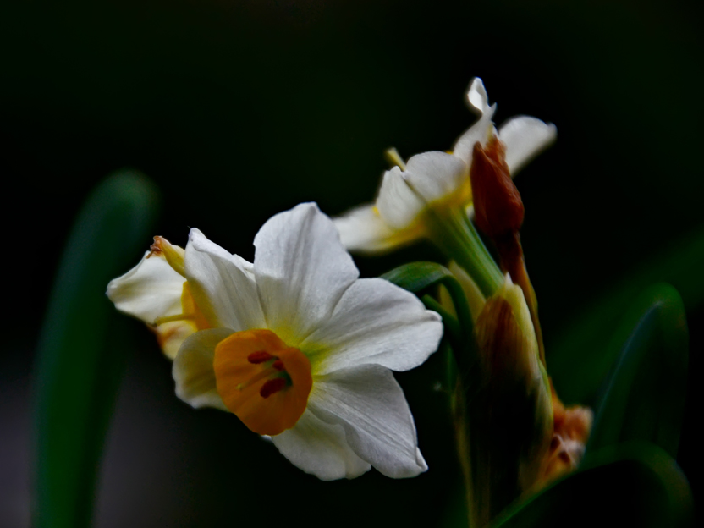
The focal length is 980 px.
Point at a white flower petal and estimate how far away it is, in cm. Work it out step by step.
Pixel: (374, 329)
Edges: (299, 347), (438, 317)
Size in pixels = √((438 − 299)² + (347 − 317)²) = 142 px
Actual size ≈ 1.7 cm
Distance from the camera = focal length × actual size / size in pixels = 980 × 1.7 / 142 = 11.7 cm
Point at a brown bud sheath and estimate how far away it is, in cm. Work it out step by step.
Pixel: (502, 218)
Edges: (480, 144), (544, 362)
Size in pixels = √((544 − 480)² + (362 − 144)²) = 227 px
Actual size ≈ 3.2 cm
Distance from the camera = focal length × actual size / size in pixels = 980 × 3.2 / 227 = 13.8 cm
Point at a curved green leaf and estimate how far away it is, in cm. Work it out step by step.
Pixel: (646, 376)
Edges: (629, 440), (670, 286)
Size in pixels = √((670 − 629)² + (440 − 286)²) = 159 px
Actual size ≈ 2.3 cm
Distance from the camera = focal length × actual size / size in pixels = 980 × 2.3 / 159 = 14.2 cm
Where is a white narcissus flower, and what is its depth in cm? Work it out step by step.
Pixel: (305, 349)
Edges: (196, 229), (420, 471)
Size in pixels = √((420 − 196)² + (471 − 229)²) = 330 px
Actual size ≈ 4.2 cm
Distance from the camera = focal length × actual size / size in pixels = 980 × 4.2 / 330 = 12.5 cm
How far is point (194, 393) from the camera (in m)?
0.129
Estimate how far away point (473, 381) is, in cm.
12.9
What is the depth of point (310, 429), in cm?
12.8
